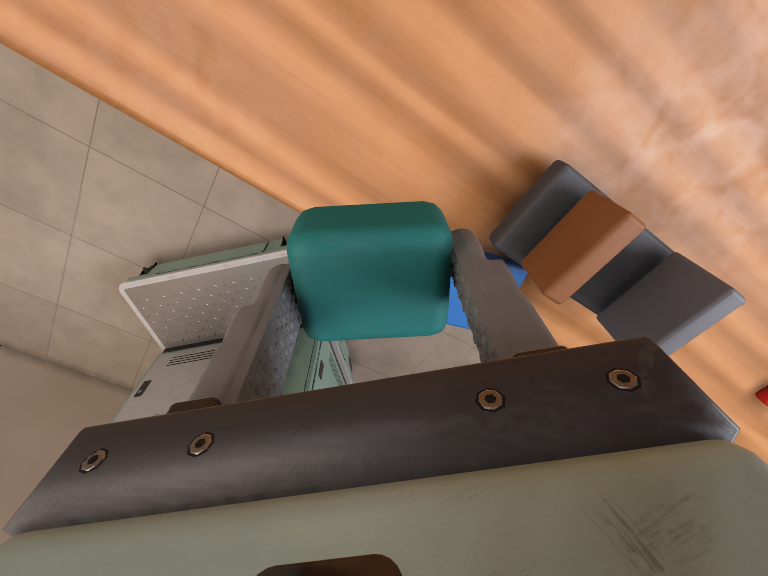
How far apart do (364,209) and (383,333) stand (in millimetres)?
49

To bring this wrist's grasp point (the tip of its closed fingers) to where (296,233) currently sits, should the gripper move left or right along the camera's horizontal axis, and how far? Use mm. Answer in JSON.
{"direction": "left", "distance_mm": 26}

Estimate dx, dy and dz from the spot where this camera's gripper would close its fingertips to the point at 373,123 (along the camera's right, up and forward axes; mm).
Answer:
(-4, 130, 150)

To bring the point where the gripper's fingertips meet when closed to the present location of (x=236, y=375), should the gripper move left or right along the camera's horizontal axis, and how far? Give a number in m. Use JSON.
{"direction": "left", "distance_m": 0.035}

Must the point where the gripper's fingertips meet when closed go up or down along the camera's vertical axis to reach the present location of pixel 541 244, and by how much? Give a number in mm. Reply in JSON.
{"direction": "up", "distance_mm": 29}

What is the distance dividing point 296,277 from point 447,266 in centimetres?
5.4

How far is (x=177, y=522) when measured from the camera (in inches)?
2.01

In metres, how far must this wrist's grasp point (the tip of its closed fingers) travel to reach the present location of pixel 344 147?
0.199

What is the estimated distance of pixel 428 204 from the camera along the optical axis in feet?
0.454

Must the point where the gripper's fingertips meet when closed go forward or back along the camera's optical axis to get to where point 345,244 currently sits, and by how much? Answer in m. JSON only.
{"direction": "back", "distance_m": 0.031}

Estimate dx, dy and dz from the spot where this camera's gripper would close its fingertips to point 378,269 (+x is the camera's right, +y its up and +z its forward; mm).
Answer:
(3, -2, -27)

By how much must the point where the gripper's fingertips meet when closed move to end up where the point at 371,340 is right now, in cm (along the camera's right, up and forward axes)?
(-4.4, -21.5, 125.2)

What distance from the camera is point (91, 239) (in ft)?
3.761

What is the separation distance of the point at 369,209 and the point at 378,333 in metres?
0.048

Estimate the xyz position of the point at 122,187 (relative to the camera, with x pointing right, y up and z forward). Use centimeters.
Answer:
(-77.5, 29.8, 105.9)

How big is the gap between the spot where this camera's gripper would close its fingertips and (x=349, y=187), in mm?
200

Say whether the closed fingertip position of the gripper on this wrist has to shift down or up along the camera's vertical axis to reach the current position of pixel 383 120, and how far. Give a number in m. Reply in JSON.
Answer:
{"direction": "up", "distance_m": 0.132}

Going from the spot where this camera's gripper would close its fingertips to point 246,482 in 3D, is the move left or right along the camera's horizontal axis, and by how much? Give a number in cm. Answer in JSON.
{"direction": "left", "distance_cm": 1.6}

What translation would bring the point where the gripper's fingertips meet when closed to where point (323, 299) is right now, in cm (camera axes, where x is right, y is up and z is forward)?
(-1.8, -1.3, -2.1)

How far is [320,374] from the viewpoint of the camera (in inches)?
38.73
